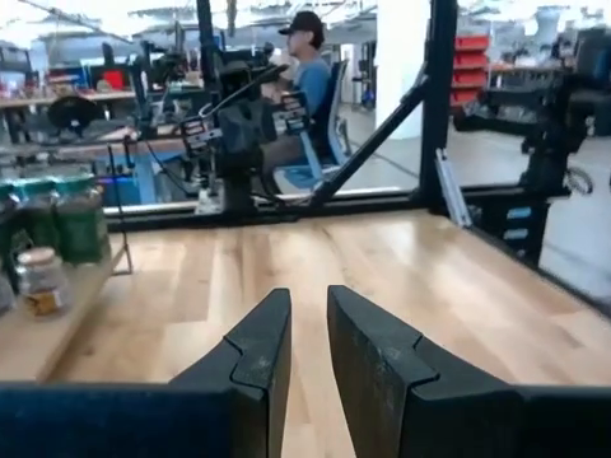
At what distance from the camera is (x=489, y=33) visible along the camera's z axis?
13.674 feet

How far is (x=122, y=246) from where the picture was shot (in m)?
0.547

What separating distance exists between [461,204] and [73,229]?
1.990 feet

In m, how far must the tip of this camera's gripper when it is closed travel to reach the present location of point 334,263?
0.475

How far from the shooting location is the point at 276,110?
22.83 inches

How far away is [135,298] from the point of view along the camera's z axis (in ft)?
1.625

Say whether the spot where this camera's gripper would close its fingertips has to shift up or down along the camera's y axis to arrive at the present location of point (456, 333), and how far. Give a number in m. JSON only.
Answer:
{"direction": "down", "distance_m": 0.084}

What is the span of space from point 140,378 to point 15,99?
3.767 metres

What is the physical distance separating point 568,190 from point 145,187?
1.966 m

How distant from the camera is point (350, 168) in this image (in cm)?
76.3

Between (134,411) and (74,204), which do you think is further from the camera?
(74,204)

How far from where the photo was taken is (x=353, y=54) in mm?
4425

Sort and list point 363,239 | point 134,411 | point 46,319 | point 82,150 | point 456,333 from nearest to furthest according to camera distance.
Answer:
point 134,411
point 46,319
point 456,333
point 363,239
point 82,150

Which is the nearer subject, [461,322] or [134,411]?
[134,411]

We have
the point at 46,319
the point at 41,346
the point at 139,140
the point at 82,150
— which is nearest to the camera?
the point at 41,346

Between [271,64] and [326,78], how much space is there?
2023 millimetres

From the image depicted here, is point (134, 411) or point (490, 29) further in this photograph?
point (490, 29)

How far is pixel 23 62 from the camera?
130.35 inches

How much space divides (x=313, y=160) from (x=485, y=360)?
221.8 cm

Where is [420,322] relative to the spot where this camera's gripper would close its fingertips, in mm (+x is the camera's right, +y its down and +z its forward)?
(118, 78, 330)

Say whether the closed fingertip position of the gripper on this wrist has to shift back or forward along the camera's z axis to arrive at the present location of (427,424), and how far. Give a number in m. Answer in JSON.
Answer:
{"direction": "back", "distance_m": 0.054}

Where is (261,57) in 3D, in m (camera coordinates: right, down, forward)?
(-0.066, -0.252, 0.606)

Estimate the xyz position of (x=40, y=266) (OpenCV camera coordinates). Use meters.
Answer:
(-0.241, 0.034, 0.355)

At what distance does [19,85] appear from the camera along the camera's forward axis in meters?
3.311

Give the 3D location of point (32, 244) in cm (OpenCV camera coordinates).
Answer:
(-30.7, 1.8, 43.8)

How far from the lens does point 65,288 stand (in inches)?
14.86

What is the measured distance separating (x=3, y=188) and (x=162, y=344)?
0.830ft
